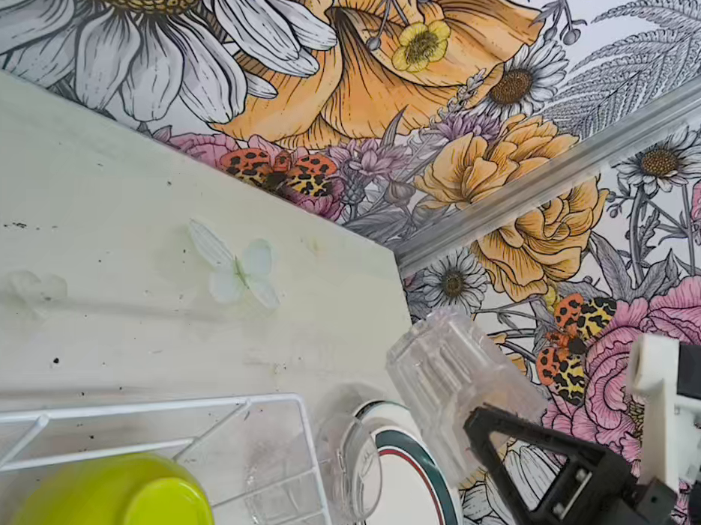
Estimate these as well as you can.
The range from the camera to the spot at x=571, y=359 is 27.5 in.
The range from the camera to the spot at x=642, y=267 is 26.1 in.
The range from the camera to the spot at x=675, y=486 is 8.6 in.
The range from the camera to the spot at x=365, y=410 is 21.7 in.
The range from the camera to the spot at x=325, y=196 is 28.4 in.
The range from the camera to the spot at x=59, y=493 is 11.4 in.
